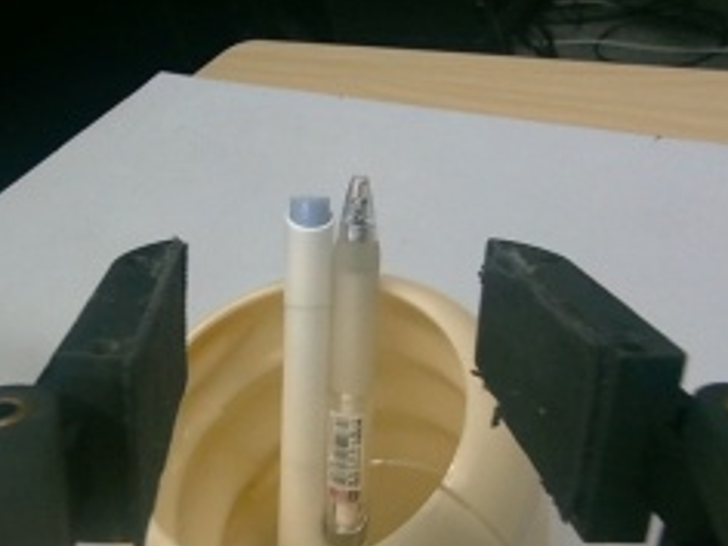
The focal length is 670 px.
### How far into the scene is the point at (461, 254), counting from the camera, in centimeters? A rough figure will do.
32 cm

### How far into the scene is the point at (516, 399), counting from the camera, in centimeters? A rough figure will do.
9 cm

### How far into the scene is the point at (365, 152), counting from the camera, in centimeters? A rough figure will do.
40 cm

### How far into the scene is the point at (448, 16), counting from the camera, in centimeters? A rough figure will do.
144 cm

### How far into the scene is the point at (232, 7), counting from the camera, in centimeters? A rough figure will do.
139 cm

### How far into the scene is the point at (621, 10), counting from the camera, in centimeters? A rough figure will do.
166 cm

